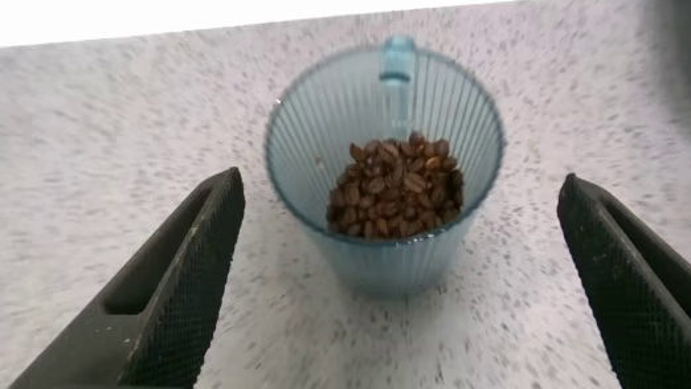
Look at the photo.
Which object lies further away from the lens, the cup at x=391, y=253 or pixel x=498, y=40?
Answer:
Pixel x=498, y=40.
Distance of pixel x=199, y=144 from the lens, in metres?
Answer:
0.296 metres.
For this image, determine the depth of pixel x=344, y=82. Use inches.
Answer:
7.0 inches.
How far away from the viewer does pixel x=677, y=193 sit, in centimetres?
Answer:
23.8 centimetres.
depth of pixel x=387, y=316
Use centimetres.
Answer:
22.8 centimetres.
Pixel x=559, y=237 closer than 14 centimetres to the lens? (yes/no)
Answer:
No.
